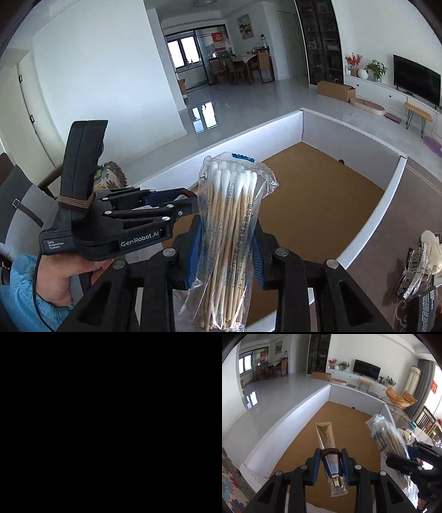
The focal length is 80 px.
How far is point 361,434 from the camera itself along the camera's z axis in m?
0.31

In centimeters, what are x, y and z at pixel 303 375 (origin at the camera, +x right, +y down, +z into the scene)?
(-112.6, -227.0, 293.6)

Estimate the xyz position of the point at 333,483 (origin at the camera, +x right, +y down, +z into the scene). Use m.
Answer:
(0.005, 0.062, 0.083)

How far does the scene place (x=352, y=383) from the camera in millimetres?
2497

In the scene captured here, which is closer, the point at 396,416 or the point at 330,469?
the point at 330,469

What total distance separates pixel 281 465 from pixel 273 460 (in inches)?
1.21

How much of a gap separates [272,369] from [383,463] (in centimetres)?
449.5

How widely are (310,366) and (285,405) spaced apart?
7.449 feet

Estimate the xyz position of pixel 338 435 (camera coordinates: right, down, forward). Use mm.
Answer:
(30, 20, 298)

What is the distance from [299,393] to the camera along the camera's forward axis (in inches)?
70.27

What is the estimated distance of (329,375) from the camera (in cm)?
235.5

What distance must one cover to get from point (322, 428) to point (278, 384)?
3.19 meters

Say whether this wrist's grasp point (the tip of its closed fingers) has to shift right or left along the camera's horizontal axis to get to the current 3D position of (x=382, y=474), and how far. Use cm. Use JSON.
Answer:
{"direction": "right", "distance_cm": 5.1}

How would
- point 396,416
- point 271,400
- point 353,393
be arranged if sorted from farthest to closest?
point 271,400 → point 396,416 → point 353,393

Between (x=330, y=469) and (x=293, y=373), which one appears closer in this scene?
(x=330, y=469)

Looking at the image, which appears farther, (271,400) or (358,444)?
(271,400)

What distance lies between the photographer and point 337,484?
81mm

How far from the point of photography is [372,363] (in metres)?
1.88

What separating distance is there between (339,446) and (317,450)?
0.543ft

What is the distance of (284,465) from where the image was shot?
0.639 ft

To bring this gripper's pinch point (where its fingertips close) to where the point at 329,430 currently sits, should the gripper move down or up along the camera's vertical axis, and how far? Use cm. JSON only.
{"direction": "up", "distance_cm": 3.3}

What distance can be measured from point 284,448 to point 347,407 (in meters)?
0.35

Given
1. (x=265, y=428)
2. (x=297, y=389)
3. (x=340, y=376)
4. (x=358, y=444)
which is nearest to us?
(x=358, y=444)

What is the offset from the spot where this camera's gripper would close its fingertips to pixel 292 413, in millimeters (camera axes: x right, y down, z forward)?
(-99, -76, 76)

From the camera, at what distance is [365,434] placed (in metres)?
0.32

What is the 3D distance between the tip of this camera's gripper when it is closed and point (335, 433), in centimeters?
17.4

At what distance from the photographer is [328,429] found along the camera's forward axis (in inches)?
5.31
